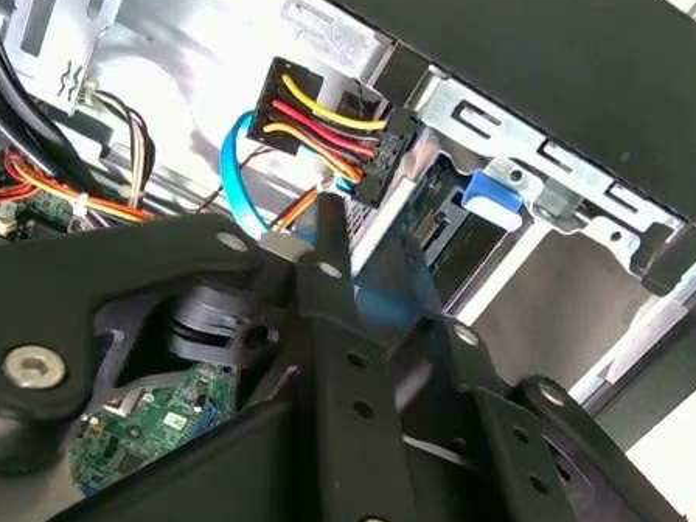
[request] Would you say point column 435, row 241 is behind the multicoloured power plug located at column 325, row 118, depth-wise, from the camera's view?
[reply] Yes.
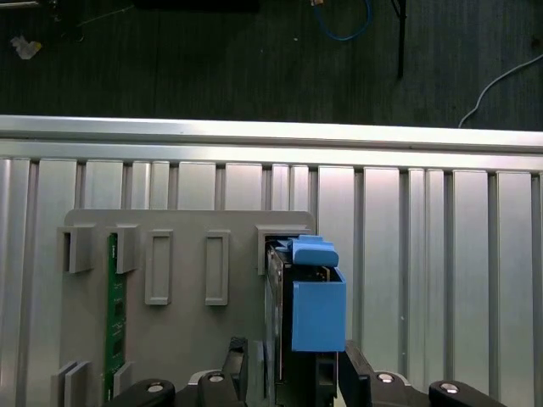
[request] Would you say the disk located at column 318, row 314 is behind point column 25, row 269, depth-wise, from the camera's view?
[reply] No.
